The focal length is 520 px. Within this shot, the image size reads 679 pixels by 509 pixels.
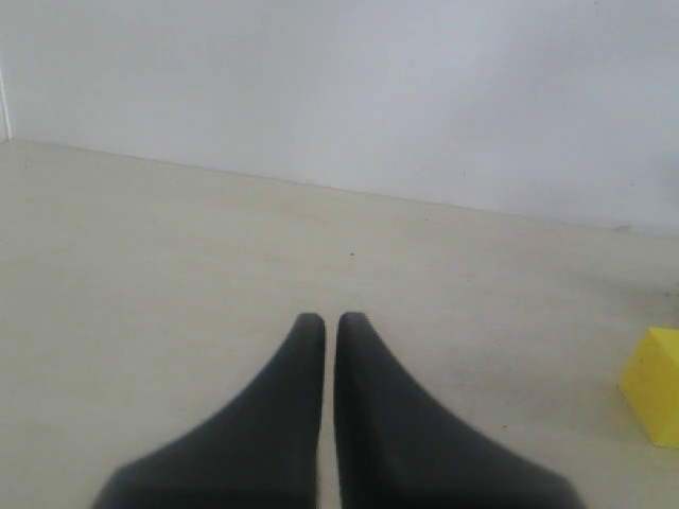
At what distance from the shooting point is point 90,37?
618 millimetres

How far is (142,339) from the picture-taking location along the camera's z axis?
1.313ft

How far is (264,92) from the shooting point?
63.7 cm

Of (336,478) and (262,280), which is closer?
(336,478)

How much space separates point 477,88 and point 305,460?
617 mm

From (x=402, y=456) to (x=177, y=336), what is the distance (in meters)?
0.375

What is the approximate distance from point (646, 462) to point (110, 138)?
2.157ft

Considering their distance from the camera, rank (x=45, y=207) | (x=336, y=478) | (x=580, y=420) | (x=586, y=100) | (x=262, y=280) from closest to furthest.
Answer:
(x=336, y=478) < (x=580, y=420) < (x=262, y=280) < (x=45, y=207) < (x=586, y=100)

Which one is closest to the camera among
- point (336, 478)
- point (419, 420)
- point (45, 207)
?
point (419, 420)

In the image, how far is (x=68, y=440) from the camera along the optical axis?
0.316m

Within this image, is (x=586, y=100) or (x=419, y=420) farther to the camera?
(x=586, y=100)

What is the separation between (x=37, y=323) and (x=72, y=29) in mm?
382

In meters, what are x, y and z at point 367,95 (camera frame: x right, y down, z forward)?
(0.036, -0.163, 0.631)

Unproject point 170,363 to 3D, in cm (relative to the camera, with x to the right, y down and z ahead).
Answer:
(-12.2, 9.6, 38.2)

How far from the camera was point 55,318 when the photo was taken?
0.408 metres

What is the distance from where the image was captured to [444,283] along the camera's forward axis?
525mm

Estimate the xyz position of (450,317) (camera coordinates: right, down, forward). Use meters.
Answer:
(0.103, 0.079, 0.475)

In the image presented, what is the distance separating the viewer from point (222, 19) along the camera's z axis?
0.598 m

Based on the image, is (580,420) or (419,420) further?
(580,420)

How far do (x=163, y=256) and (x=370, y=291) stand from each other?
0.202m

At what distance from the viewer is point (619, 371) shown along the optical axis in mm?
442

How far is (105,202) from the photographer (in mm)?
584

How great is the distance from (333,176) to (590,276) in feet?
1.072
